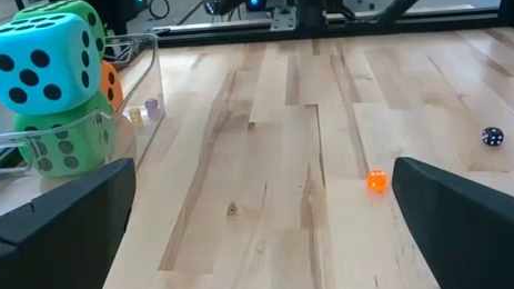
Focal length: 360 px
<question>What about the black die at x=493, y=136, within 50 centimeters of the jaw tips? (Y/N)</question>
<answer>Y</answer>
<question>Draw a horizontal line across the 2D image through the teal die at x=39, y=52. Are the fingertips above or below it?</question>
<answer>below</answer>
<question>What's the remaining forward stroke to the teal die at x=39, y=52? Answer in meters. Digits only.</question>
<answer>0.21</answer>
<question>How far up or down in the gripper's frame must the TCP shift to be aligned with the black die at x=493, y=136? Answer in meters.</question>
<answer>0.09 down</answer>
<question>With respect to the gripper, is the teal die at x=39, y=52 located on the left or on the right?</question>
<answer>left</answer>
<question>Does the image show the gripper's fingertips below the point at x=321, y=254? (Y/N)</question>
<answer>N</answer>
